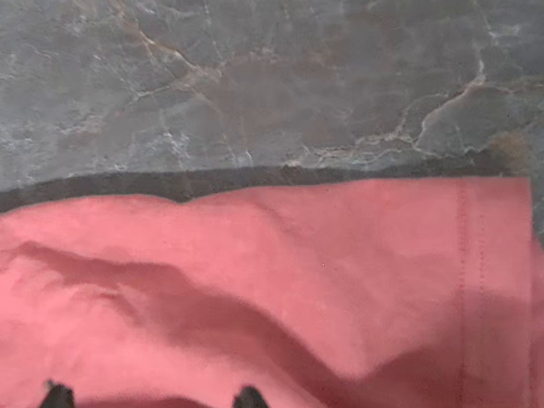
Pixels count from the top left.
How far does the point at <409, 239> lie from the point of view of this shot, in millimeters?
Around 222 millimeters.
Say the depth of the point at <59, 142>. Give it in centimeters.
Estimated at 25.0 centimeters.
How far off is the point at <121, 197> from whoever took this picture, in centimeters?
It's about 23.2 centimeters away.
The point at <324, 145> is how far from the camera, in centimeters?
23.8 centimeters or so.
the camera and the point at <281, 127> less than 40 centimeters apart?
yes
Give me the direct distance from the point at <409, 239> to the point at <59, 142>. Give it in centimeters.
Approximately 17.5 centimeters.
